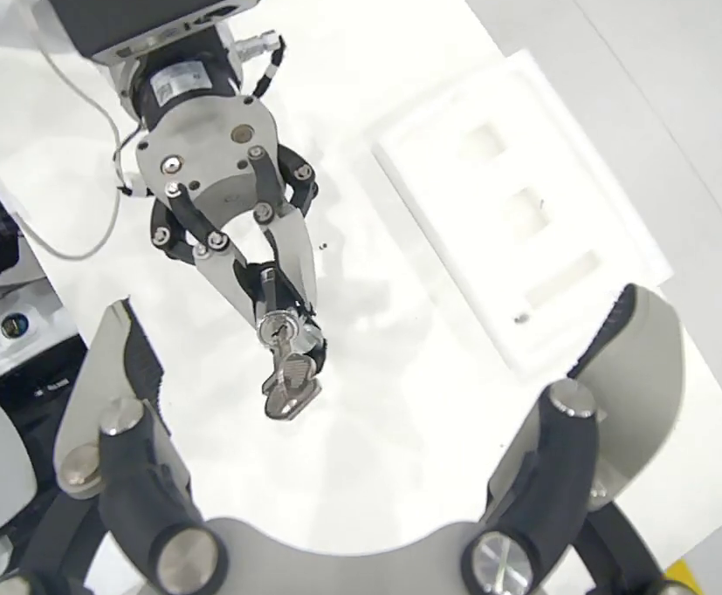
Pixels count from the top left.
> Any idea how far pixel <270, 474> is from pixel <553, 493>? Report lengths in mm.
around 464 mm
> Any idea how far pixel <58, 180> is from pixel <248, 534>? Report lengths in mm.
around 562 mm
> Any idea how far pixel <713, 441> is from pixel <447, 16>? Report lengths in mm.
around 616 mm
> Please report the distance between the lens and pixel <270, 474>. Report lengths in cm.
around 48.1 cm
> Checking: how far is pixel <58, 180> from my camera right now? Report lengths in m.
around 0.477 m
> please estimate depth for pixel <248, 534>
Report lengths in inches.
around 2.6 in
